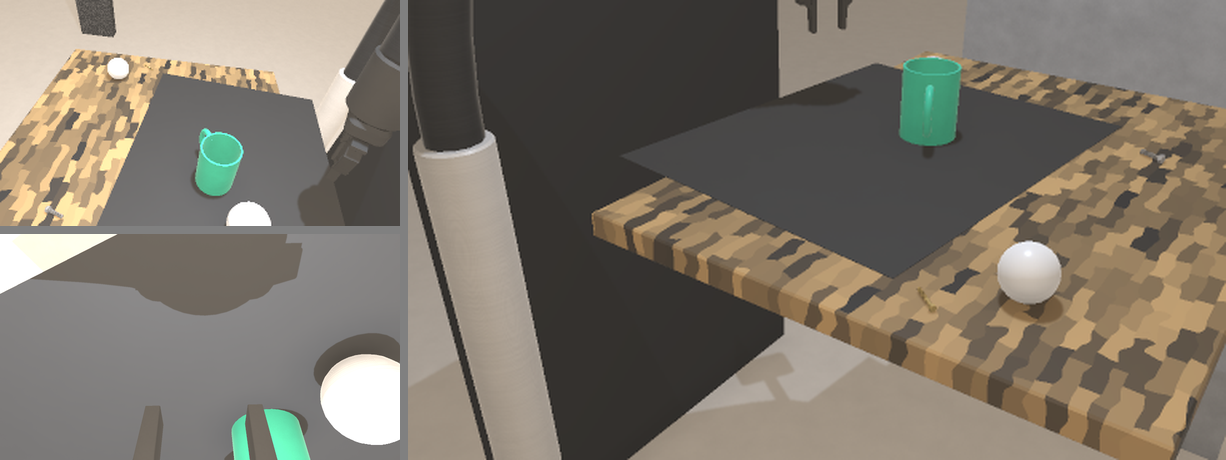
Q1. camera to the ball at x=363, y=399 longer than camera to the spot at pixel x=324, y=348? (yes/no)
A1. no

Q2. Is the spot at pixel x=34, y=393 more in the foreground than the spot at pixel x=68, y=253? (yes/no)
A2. yes

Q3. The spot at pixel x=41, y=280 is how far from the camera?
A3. 198mm

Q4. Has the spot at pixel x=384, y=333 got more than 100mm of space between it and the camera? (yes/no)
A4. yes

